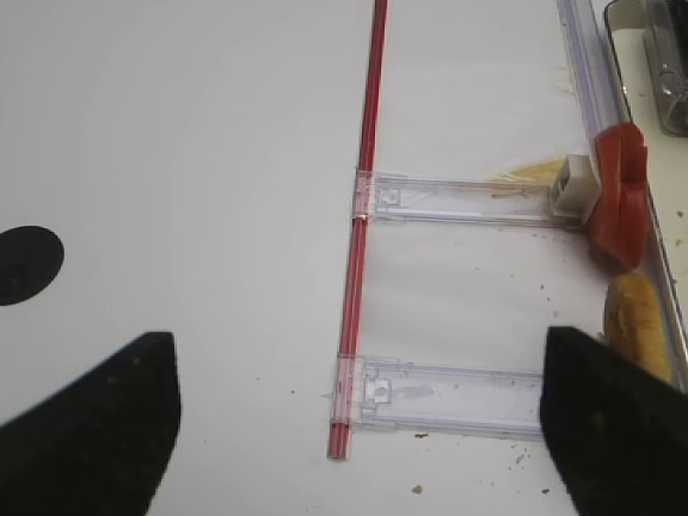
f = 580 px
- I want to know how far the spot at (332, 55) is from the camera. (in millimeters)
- 482 mm.
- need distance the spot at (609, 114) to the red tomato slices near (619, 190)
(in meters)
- 0.129 m.
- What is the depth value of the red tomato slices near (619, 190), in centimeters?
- 33.4 cm.
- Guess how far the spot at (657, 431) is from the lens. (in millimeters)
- 79 mm.
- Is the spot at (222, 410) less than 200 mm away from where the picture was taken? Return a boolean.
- False
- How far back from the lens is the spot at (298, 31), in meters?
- 0.500 m.
